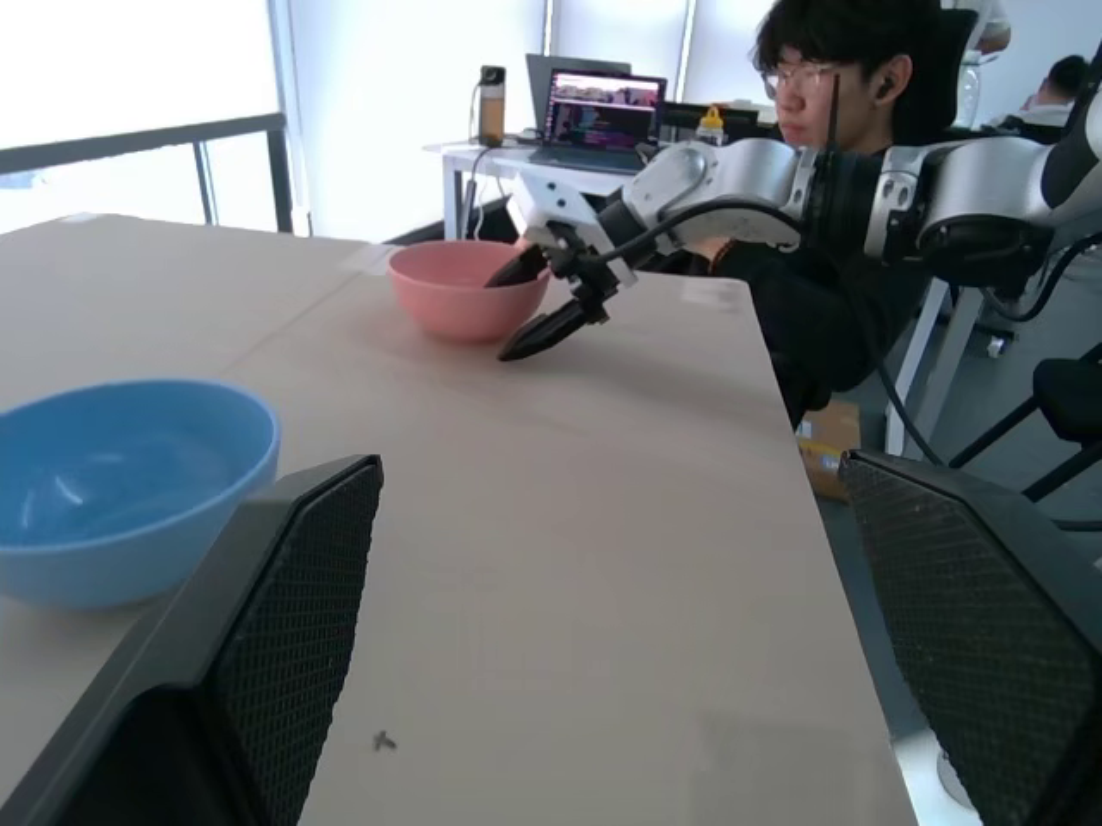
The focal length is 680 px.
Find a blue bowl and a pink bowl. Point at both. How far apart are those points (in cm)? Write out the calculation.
Blue bowl: at (124, 477), depth ≈ 35.0 cm
Pink bowl: at (503, 308), depth ≈ 52.7 cm
Difference in the image plane ≈ 21.8 cm
Depth difference = 52.7 - 35.0 = 17.7 cm
Distance = sqrt(difference in the image plane^2 + depth difference^2) = sqrt(21.8^2 + 17.7^2) = 28.1 cm
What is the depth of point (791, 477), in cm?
41.0
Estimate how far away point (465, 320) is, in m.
0.529
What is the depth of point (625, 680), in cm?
27.4
